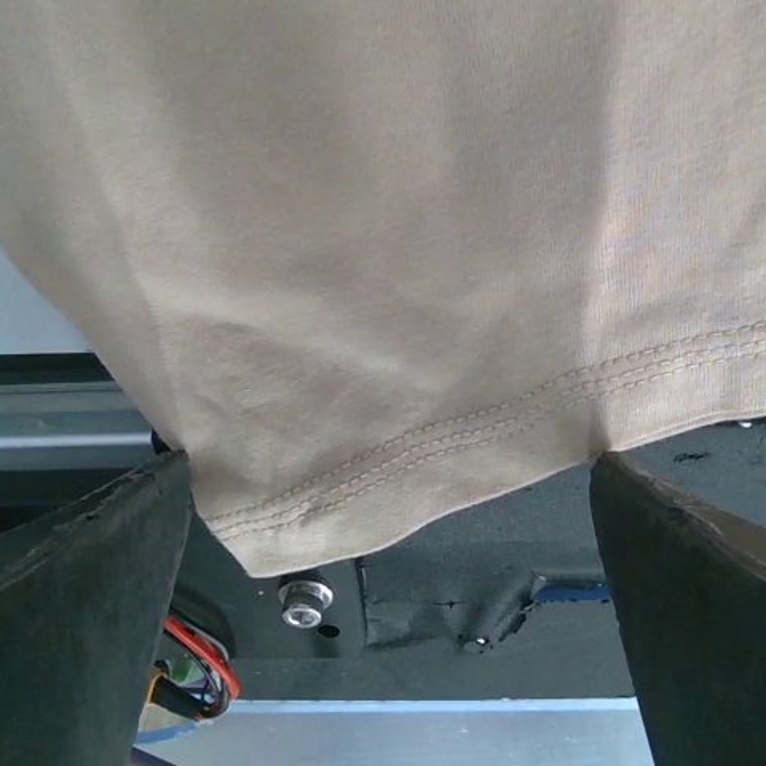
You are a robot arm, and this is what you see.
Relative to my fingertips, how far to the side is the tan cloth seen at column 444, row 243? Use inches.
right by 0.4 inches
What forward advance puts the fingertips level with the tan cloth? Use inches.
0.6 inches
